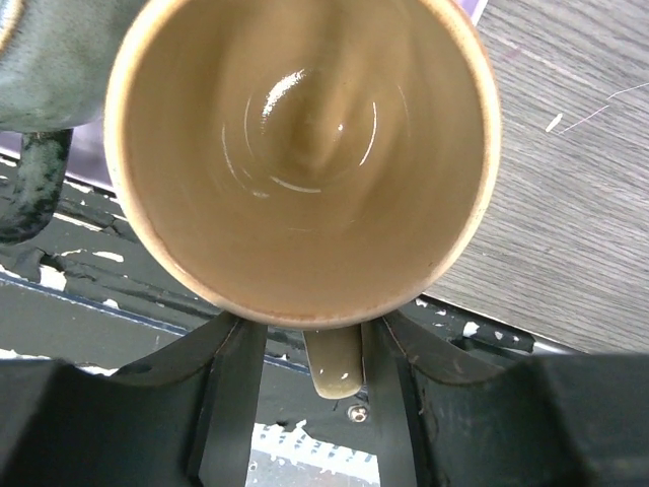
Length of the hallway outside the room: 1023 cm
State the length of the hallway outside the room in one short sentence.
The hallway outside the room is 1023 cm long.
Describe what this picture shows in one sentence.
A dark two-fingered gripper holds a tan mug by its handle, with a greenish-grey mug on something lilac beside it and a grey wood-grain surface below.
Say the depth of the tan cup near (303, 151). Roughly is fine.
About 15 centimetres.
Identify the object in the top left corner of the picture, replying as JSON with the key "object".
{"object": "greenish-grey mug"}
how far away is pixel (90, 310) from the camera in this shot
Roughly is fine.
About 20 centimetres.
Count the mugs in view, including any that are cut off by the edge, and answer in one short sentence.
There are two mugs.
